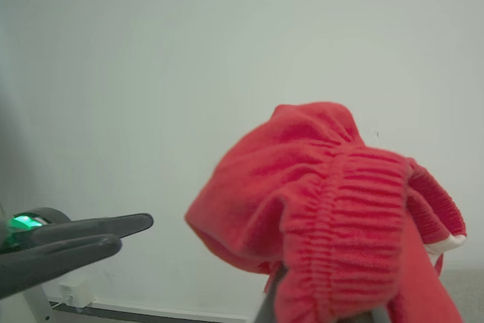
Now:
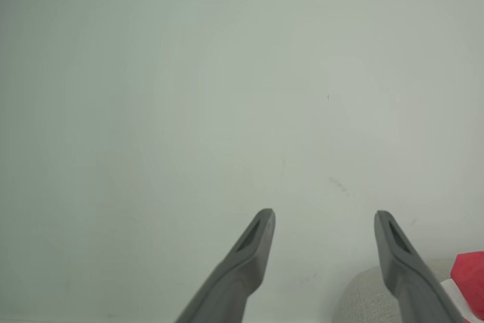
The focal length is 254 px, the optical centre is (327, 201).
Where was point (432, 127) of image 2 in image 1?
[465, 152]
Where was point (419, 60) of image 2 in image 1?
[449, 97]
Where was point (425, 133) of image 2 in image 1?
[459, 157]
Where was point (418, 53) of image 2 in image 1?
[447, 92]
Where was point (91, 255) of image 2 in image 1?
[197, 260]
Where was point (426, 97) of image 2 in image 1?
[457, 127]
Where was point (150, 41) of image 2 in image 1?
[242, 106]
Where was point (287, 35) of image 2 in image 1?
[338, 91]
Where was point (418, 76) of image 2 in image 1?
[448, 111]
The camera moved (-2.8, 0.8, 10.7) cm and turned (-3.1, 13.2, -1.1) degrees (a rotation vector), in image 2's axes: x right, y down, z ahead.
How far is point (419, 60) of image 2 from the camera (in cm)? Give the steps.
In image 1: (449, 97)
Lens distortion: small
Corrected for the turn = (449, 97) rotated by (3.1, -13.2, 1.1) degrees = (387, 91)
Parallax in x = 387 − 419 = -32 px
Pixels from centre = 387 − 327 = 60 px
Depth = (focal length × move right − pixels from centre × move ahead) ÷ parallax = (254 × (-2.8) − 60 × 10.7) ÷ (-32) = (-711.2 − 642) ÷ (-32) = -1353.2 ÷ (-32) = 42.3 cm
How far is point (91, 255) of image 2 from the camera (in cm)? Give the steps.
In image 1: (197, 260)
Lens distortion: too large to triangulate
Depth by eye ≈ 53.1 cm
